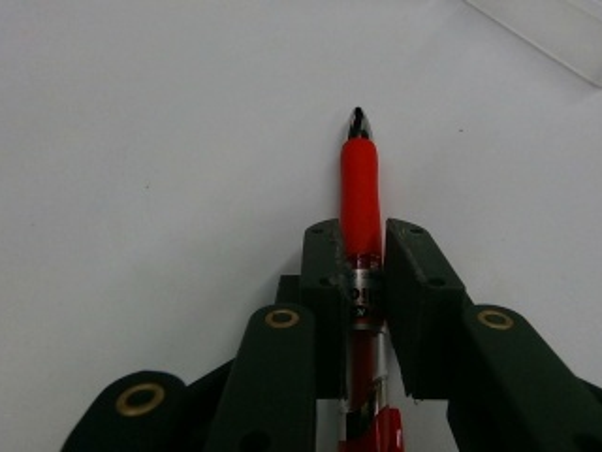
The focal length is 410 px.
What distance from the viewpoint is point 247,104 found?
0.496ft

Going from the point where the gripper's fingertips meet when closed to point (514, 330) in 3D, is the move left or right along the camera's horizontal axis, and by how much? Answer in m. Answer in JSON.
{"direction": "right", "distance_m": 0.018}

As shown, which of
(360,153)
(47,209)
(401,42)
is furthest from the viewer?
(401,42)

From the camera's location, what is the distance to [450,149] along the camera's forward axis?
13.5 centimetres

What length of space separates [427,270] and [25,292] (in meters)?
0.115

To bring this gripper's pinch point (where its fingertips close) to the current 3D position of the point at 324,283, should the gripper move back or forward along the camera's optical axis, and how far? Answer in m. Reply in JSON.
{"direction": "back", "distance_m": 0.037}

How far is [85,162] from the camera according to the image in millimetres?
144

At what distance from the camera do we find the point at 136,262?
12.5 centimetres

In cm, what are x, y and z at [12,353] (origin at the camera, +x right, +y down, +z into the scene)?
(-7.9, 3.5, 11.6)

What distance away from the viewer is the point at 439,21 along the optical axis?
0.541 ft

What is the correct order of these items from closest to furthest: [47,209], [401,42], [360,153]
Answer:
[360,153] → [47,209] → [401,42]

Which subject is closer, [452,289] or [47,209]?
[452,289]

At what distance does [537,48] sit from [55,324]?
0.633 ft

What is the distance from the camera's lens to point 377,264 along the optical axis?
0.094 m

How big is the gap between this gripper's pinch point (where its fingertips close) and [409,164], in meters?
0.040

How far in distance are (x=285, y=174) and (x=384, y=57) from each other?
0.065 metres

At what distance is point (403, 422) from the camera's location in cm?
8.3

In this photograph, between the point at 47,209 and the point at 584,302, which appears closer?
the point at 584,302

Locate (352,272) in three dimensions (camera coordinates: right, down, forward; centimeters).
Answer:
(1.2, 1.1, 9.3)

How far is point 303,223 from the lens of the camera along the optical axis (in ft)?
0.417

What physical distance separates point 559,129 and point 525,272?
0.058 meters

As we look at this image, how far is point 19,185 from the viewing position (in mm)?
142

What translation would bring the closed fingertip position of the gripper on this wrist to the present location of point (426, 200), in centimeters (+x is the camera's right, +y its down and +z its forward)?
(2.3, -1.6, 1.4)

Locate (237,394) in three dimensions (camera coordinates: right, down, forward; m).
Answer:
(-0.008, 0.022, 0.054)

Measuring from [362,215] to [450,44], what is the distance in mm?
104

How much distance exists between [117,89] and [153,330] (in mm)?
96

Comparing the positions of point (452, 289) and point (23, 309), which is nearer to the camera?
point (452, 289)
